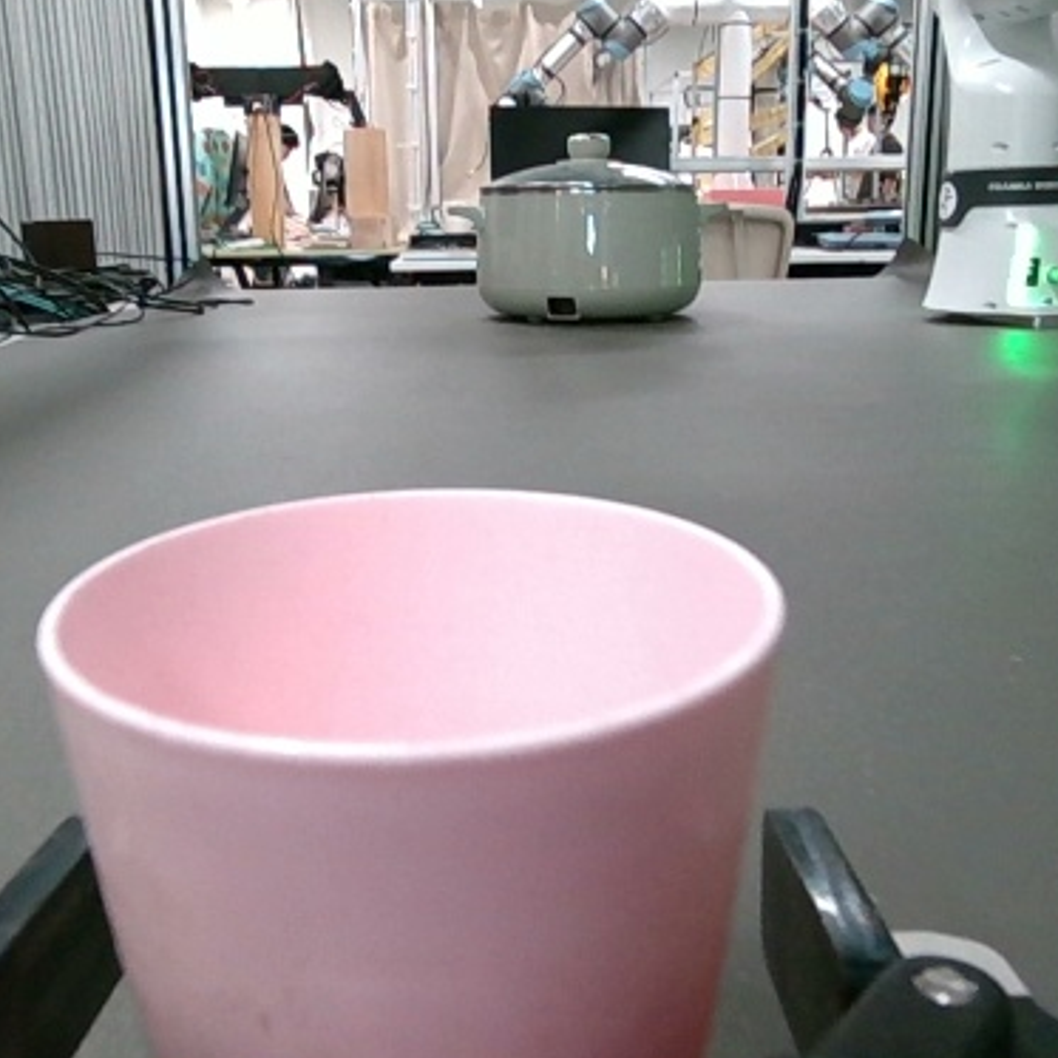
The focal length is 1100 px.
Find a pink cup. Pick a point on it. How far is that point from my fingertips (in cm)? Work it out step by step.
Where the fingertips would meet: at (450, 886), depth ≈ 16.4 cm
Pink cup: at (412, 750), depth ≈ 7.9 cm
Forward = object depth - fingertip depth = 7.9 - 16.4 = -8.5 cm
Right of the fingertips ≈ 0.3 cm
Down from the fingertips ≈ -4.2 cm
Distance = √(forward² + right² + down²) = √((-8.5)² + 0.3² + (-4.2)²) = 9.5 cm
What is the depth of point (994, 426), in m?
0.59
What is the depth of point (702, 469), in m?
0.51
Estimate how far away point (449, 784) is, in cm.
8.0
